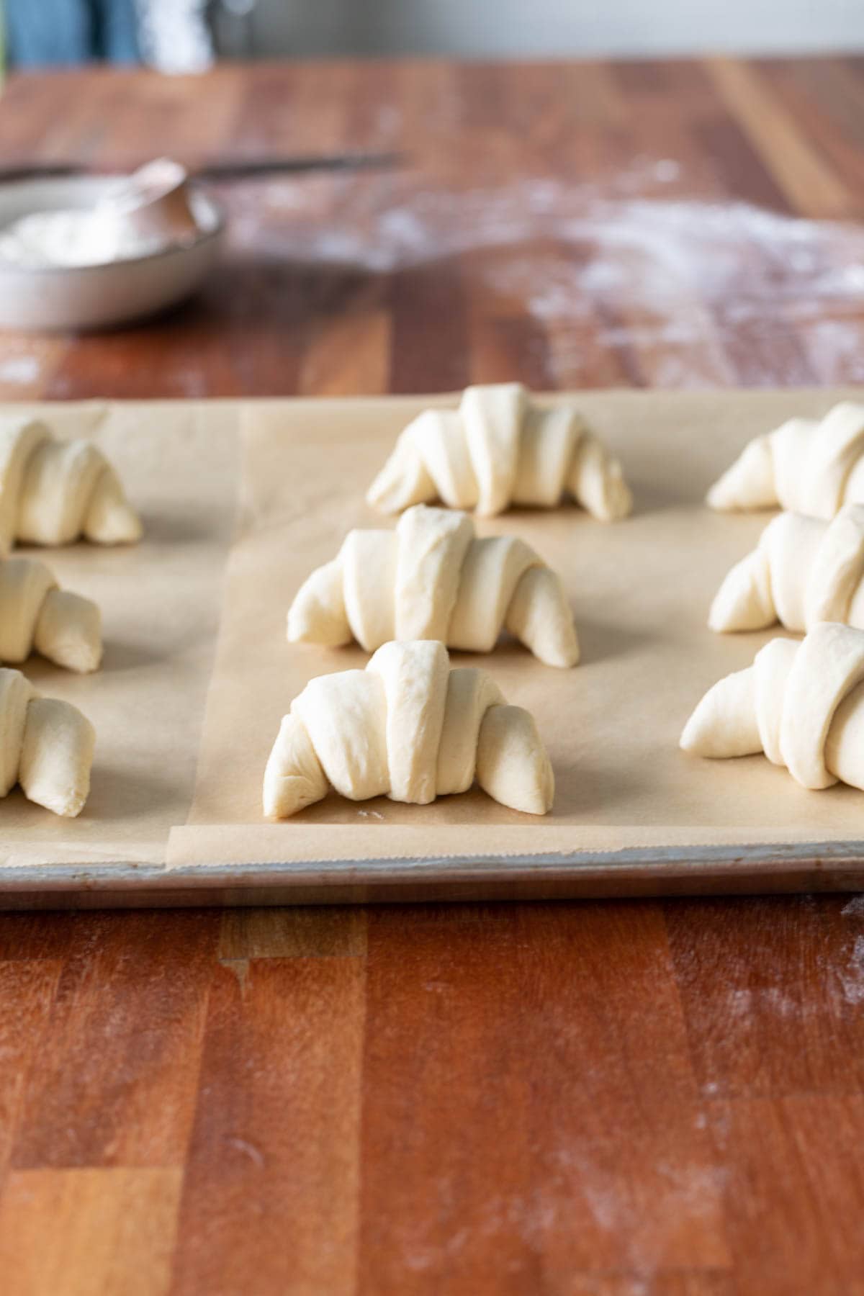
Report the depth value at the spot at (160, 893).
Around 0.784 m.
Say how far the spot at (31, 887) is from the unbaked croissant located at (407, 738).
Around 0.145 m.
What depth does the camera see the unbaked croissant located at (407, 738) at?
Around 0.807 m.
